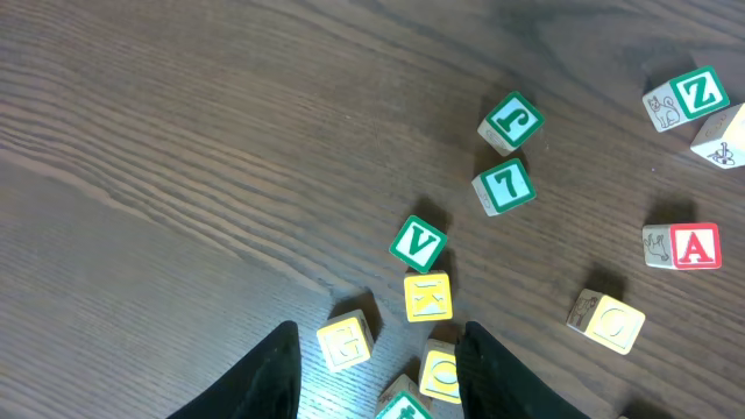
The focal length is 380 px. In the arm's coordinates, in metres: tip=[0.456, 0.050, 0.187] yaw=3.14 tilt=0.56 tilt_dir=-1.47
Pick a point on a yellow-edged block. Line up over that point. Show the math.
Yellow-edged block: at (425, 286)
Going straight down, the gripper lands at: (389, 280)
Error right in the picture ~ 0.025 m
Error up in the picture ~ -0.002 m
Picture right, in the arm's axes = (cos(yaw), sin(yaw)) = (cos(3.14), sin(3.14)) = (-1.000, 0.002)
Picture up, in the arm's axes = (-sin(yaw), cos(yaw)) = (-0.002, -1.000)
Move = error right * picture right + error up * picture up = 0.025 * (-1.000, 0.002) + (-0.002) * (-0.002, -1.000) = (-0.025, 0.002) m
New position = tip + move = (0.456, 0.050) + (-0.025, 0.002) = (0.431, 0.052) m
Distance to move = sqrt((-0.025)**2 + 0.002**2) = 0.025 m
Already lined up (within 0.02 m)? 0.025 >= 0.02, so no
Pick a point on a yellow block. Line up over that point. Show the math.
Yellow block: at (438, 373)
Going straight down, the gripper lands at: (389, 280)
Error right in the picture ~ 0.033 m
Error up in the picture ~ -0.058 m
Picture right, in the arm's axes = (cos(yaw), sin(yaw)) = (cos(3.14), sin(3.14)) = (-1.000, 0.002)
Picture up, in the arm's axes = (-sin(yaw), cos(yaw)) = (-0.002, -1.000)
Move = error right * picture right + error up * picture up = 0.033 * (-1.000, 0.002) + (-0.058) * (-0.002, -1.000) = (-0.033, 0.058) m
New position = tip + move = (0.456, 0.050) + (-0.033, 0.058) = (0.423, 0.108) m
Distance to move = sqrt((-0.033)**2 + 0.058**2) = 0.067 m
Already lined up (within 0.02 m)? 0.067 >= 0.02, so no
